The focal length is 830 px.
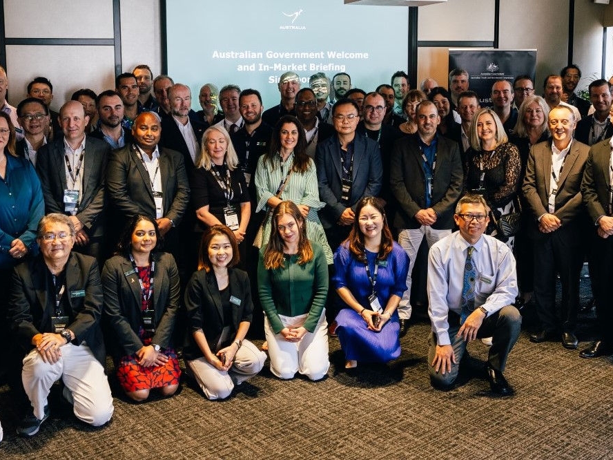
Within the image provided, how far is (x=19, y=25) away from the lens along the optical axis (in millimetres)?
7212

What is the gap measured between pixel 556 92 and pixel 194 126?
122 inches

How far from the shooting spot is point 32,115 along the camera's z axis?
4694 millimetres

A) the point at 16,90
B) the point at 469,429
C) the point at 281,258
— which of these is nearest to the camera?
the point at 469,429

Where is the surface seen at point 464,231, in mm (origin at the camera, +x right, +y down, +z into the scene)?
(828, 9, 4342)

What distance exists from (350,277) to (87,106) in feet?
7.30

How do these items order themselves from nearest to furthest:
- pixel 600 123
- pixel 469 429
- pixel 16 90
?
pixel 469 429 < pixel 600 123 < pixel 16 90

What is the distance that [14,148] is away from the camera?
4.42 meters

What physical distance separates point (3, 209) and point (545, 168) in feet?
10.0

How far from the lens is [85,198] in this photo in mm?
4624

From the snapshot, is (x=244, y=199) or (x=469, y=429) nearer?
(x=469, y=429)

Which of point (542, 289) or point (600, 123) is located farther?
point (600, 123)

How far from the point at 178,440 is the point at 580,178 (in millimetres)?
2732

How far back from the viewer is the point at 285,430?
12.4 feet

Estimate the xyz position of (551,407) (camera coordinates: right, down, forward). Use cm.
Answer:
(119, 86, 401)

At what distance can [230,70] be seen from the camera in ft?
25.7

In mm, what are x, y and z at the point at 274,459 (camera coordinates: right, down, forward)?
(-135, 965, 3488)

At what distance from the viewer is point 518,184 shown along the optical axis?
5.10m

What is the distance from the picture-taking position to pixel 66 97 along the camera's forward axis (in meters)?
7.47

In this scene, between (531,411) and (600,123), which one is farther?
(600,123)

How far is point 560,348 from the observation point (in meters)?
4.94

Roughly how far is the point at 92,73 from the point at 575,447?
547cm

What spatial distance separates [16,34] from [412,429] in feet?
17.2
